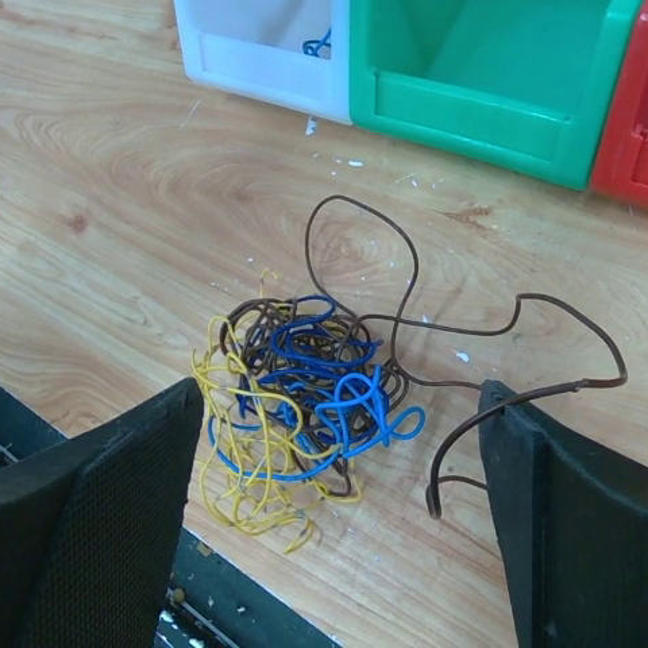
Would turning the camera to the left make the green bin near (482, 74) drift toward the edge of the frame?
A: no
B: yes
B
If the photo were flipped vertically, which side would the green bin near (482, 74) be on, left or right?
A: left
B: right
B
